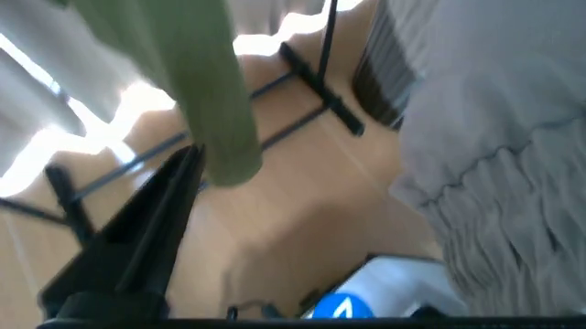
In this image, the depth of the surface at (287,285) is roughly 27.2 in.
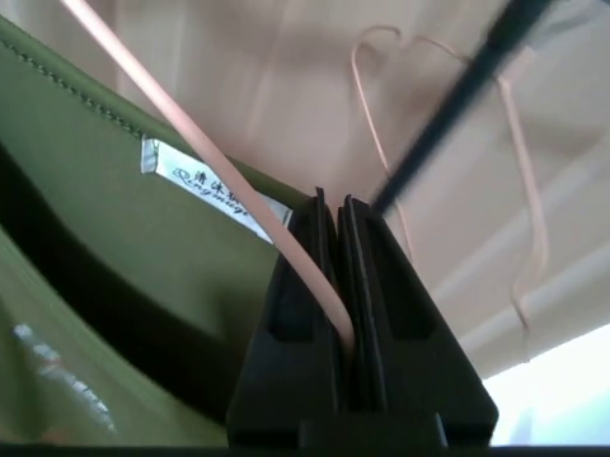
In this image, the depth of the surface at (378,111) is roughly 23.4 in.
